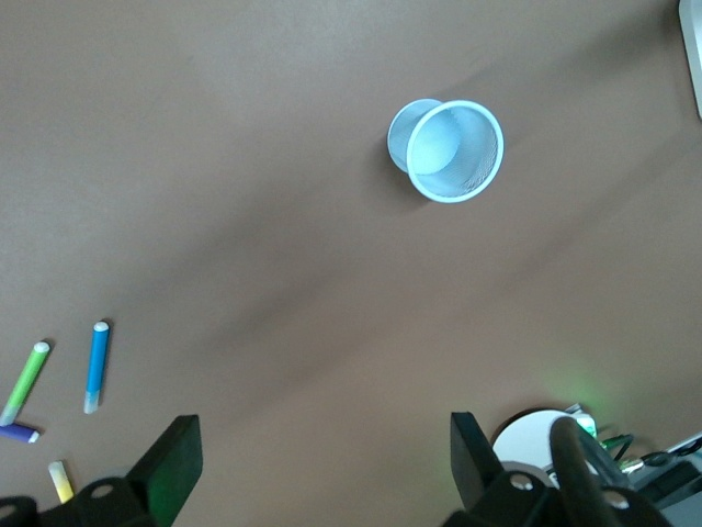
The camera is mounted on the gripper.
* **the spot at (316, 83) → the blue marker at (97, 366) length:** 42 cm.
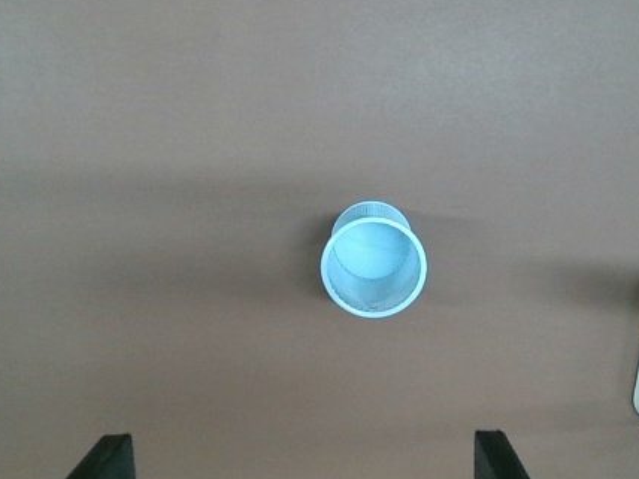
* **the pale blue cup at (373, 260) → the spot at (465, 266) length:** 9 cm.
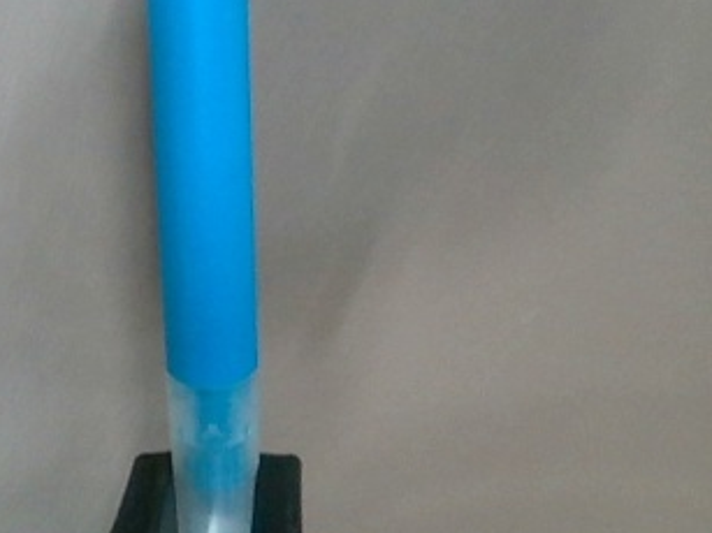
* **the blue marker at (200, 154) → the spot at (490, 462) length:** 13 cm.
